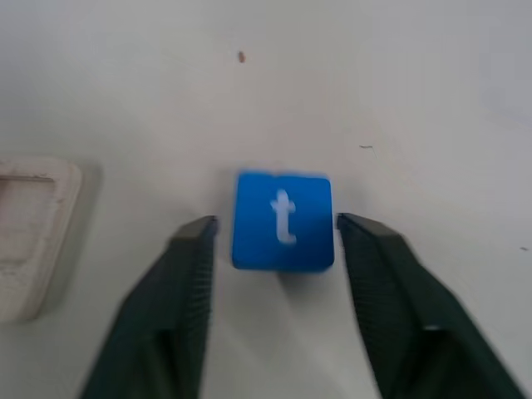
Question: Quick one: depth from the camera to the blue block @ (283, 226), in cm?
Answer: Approximately 11.1 centimetres

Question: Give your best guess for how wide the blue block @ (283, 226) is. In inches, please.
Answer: Approximately 1.3 inches

